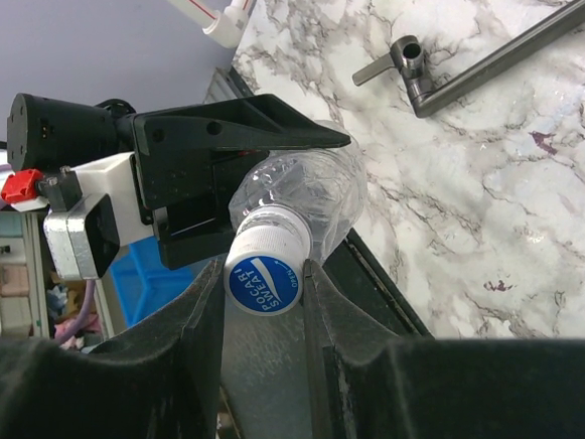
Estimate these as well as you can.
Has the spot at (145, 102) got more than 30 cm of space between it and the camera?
yes
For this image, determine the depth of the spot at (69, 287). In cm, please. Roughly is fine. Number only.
212
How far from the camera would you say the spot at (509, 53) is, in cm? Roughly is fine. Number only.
34
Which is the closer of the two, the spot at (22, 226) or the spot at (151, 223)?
spot at (151, 223)
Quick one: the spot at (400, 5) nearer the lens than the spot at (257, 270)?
no
